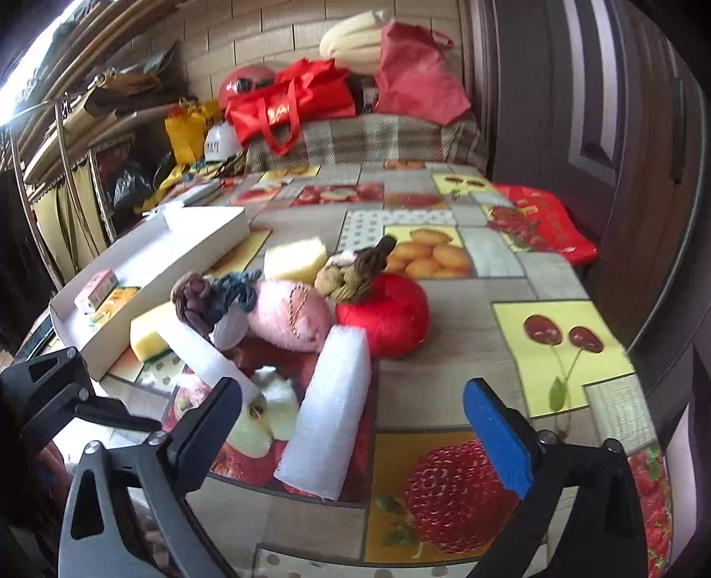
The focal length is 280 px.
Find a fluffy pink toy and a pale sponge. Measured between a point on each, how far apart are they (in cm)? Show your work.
Fluffy pink toy: pixel (289, 315), depth ≈ 16.8 cm
Pale sponge: pixel (317, 454), depth ≈ 10.7 cm
Gap across the image ≈ 6.3 cm
Depth gap = 16.8 − 10.7 = 6.1 cm
Total distance = √(gap across the image² + depth gap²) = √(6.3² + 6.1²) = 8.8 cm
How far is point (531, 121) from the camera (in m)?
0.521
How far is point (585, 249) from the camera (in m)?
0.437
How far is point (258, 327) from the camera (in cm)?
17.9
